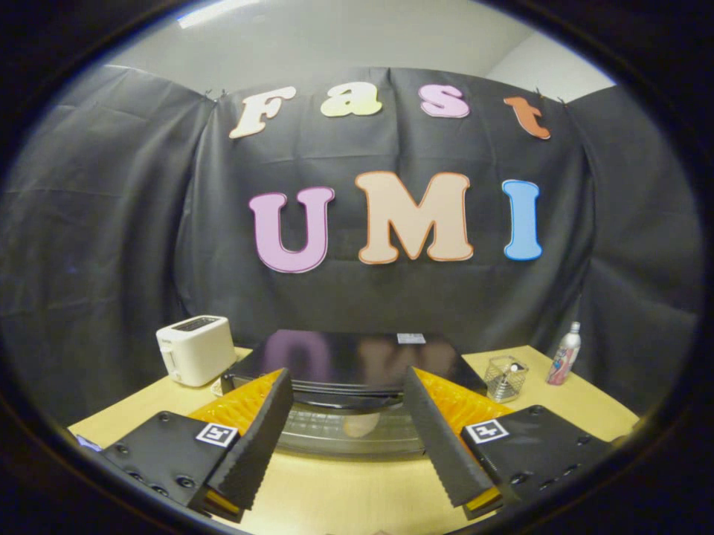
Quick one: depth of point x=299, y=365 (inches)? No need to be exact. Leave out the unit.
12

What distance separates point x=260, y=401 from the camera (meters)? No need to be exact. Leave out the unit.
0.09

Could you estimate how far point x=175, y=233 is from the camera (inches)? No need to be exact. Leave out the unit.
30

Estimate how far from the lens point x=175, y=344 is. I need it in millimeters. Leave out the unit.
421

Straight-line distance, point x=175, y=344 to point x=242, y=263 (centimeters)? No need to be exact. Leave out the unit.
43

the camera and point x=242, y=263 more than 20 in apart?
Yes

